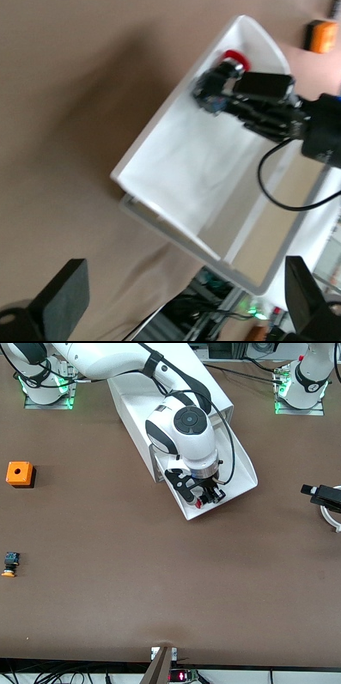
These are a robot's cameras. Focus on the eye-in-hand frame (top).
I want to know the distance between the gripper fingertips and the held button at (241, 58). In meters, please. I'd put it at 0.298 m.
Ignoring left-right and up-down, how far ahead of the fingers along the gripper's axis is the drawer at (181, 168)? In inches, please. Looks like 11.0 in.
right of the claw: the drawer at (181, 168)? nope
